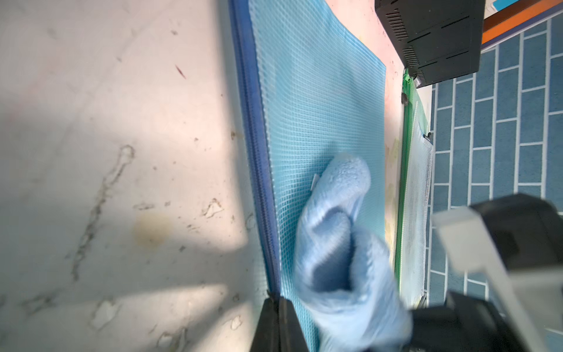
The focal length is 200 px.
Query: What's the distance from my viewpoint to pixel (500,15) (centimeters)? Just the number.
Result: 24.3
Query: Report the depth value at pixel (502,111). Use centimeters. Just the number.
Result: 51.1
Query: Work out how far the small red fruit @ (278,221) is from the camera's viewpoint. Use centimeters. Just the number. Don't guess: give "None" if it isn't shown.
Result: None
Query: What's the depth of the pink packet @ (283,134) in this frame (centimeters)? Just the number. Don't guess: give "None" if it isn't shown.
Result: None
